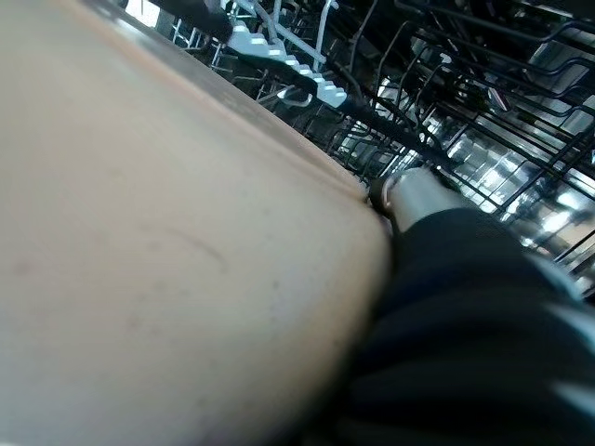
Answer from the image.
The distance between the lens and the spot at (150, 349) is 0.05 metres.
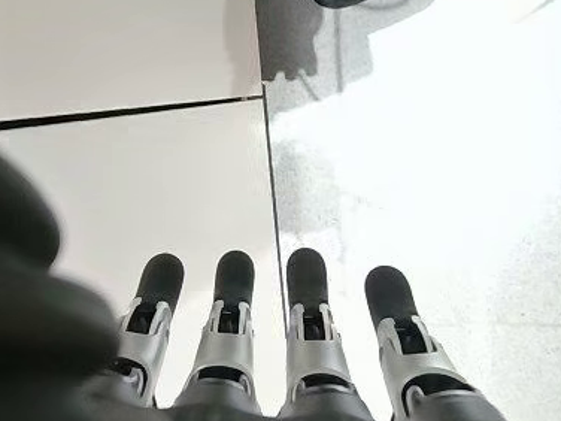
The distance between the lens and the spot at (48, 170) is 0.20 metres.
